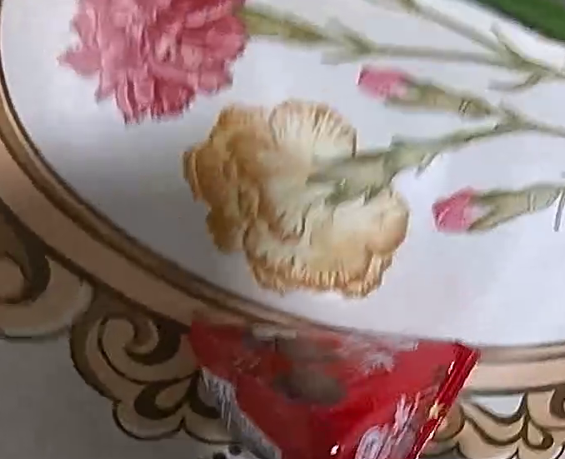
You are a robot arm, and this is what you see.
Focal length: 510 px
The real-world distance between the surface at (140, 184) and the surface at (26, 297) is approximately 0.037 meters.
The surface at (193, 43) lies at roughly 0.114 meters from the camera.
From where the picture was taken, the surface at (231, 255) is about 0.117 meters away.
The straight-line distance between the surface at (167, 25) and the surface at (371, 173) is 0.061 meters.
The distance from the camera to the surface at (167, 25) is 0.116 meters.
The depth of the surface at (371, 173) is 0.120 meters.
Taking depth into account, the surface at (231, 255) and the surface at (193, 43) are 0.051 meters apart.
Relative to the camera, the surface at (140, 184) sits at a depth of 0.114 meters.
